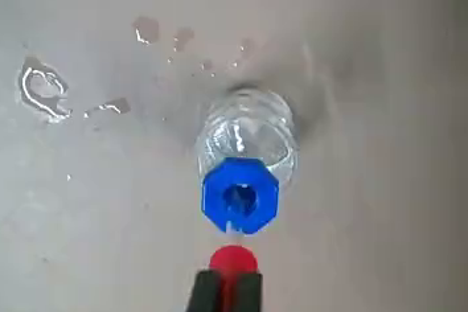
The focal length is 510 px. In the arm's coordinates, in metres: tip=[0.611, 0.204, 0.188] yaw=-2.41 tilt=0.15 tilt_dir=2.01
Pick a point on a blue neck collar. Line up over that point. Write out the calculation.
Blue neck collar: at (239, 196)
Going straight down, the gripper lands at: (239, 249)
Offset right in the image ≈ -0.005 m
Offset up in the image ≈ -0.004 m
Image right, in the arm's axes = (cos(yaw), sin(yaw)) = (cos(-2.41), sin(-2.41)) = (-0.744, -0.668)
Image up, in the arm's axes = (-sin(yaw), cos(yaw)) = (0.668, -0.744)
Move = offset right × image right + offset up × image up = -0.005 × (-0.744, -0.668) + (-0.004) × (0.668, -0.744) = (0.001, 0.006) m
Goal = tip + move = (0.611, 0.204) + (0.001, 0.006) = (0.612, 0.210) m
Distance to move = √(0.001² + 0.006²) = 0.006 m
Lined up to begin with (within 0.02 m)? 0.006 < 0.02, so yes
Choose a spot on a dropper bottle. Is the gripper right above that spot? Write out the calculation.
Dropper bottle: at (250, 127)
Going straight down, the gripper lands at: (239, 249)
Offset right in the image ≈ -0.002 m
Offset up in the image ≈ 0.018 m
Image right, in the arm's axes = (cos(yaw), sin(yaw)) = (cos(-2.41), sin(-2.41)) = (-0.744, -0.668)
Image up, in the arm's axes = (-sin(yaw), cos(yaw)) = (0.668, -0.744)
Move = offset right × image right + offset up × image up = -0.002 × (-0.744, -0.668) + 0.018 × (0.668, -0.744) = (0.014, -0.012) m
Goal = tip + move = (0.611, 0.204) + (0.014, -0.012) = (0.625, 0.192) m
Distance to move = √(0.014² + (-0.012)²) = 0.018 m
Lined up (within 0.02 m)? 0.018 < 0.02, so yes
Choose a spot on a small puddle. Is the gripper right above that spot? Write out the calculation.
Small puddle: at (42, 90)
Going straight down, the gripper lands at: (239, 249)
Offset right in the image ≈ -0.142 m
Offset up in the image ≈ 0.024 m
Image right, in the arm's axes = (cos(yaw), sin(yaw)) = (cos(-2.41), sin(-2.41)) = (-0.744, -0.668)
Image up, in the arm's axes = (-sin(yaw), cos(yaw)) = (0.668, -0.744)
Move = offset right × image right + offset up × image up = -0.142 × (-0.744, -0.668) + 0.024 × (0.668, -0.744) = (0.122, 0.077) m
Goal = tip + move = (0.611, 0.204) + (0.122, 0.077) = (0.733, 0.281) m
Distance to move = √(0.122² + 0.077²) = 0.144 m
Lined up (within 0.02 m)? 0.144 ≥ 0.02, so no
